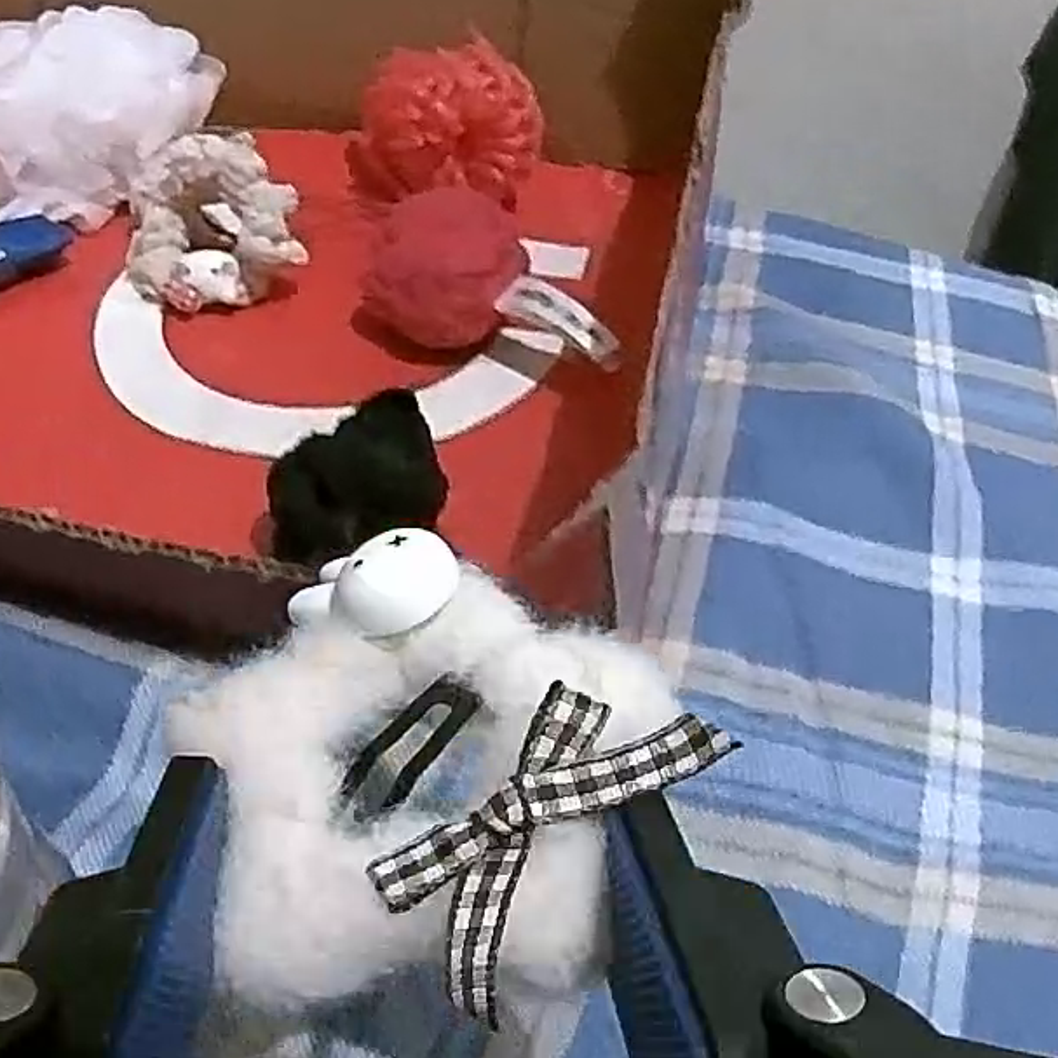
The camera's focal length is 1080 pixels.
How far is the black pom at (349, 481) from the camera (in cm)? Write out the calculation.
Real size ≈ 3.6 cm
Endpoints: (265, 511), (436, 451)
Size in the image = √((436 - 265)² + (511 - 451)²) = 181 px
Distance = focal length × real size / size in the image = 1080 × 3.6 / 181 = 21.5 cm
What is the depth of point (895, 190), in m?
1.189
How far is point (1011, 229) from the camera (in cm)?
109.9
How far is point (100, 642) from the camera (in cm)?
20.5
